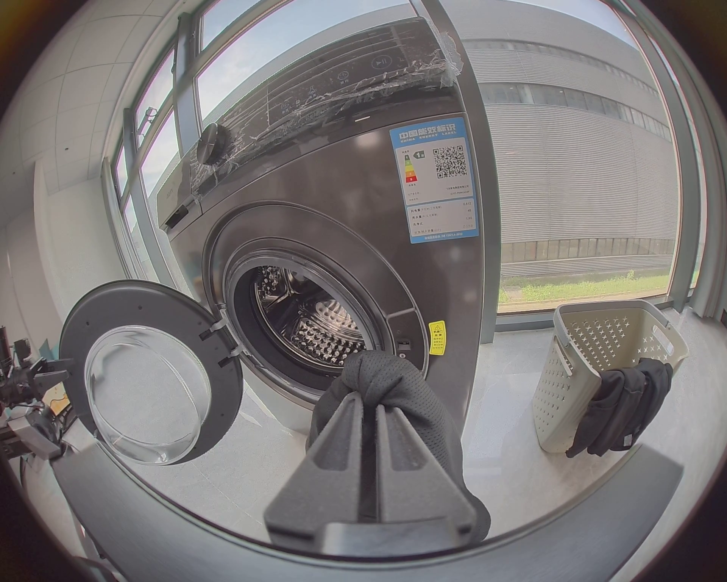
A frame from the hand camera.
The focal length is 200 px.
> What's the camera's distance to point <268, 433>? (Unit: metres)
0.626 metres.
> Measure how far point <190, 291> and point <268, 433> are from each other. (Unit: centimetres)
61.3 centimetres.
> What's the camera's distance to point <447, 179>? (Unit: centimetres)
15.4 centimetres.
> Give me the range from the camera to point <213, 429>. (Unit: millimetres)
341 millimetres.
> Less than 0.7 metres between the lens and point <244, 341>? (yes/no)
Yes.
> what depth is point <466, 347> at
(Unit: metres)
0.228 metres.
